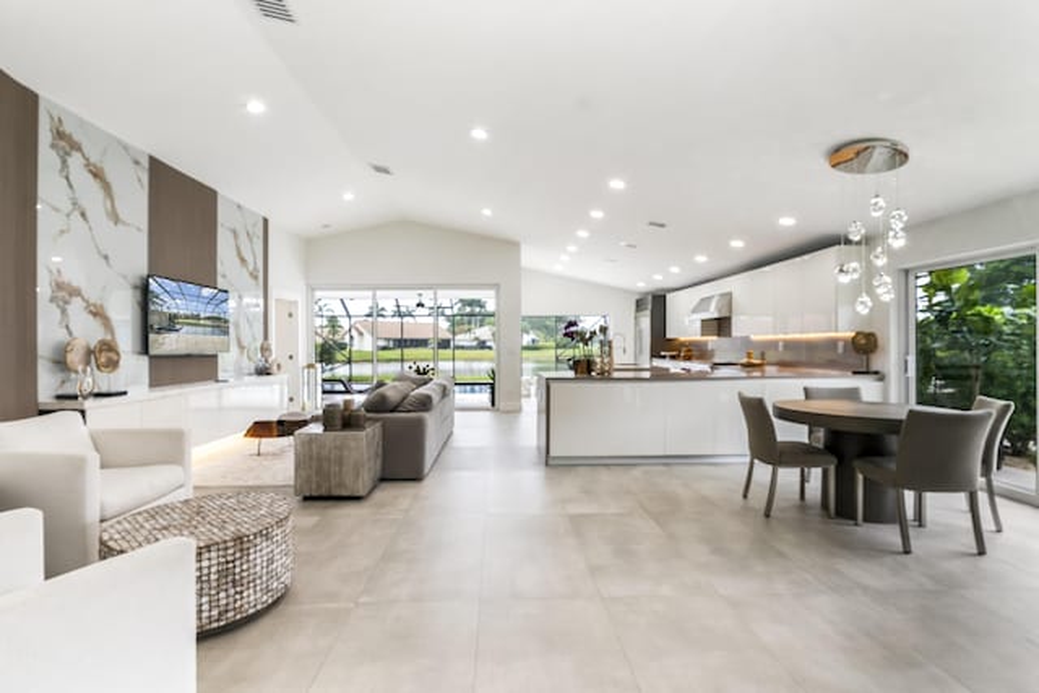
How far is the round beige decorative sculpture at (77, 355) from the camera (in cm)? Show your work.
Edge pixels: (77, 337), (77, 372)
Real size ≈ 27.9 cm
Apparent size = 372 - 337 = 35 px
Focal length ≈ 530 px
Distance = focal length × real size / apparent size = 530 × 27.9 / 35 = 422.5 cm
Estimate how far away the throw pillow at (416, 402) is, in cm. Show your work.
Edge pixels: (396, 409), (436, 401)
Real size ≈ 37.5 cm
Apparent size = √((436 - 396)² + (409 - 401)²) = 41 px
Distance = focal length × real size / apparent size = 530 × 37.5 / 41 = 484.8 cm
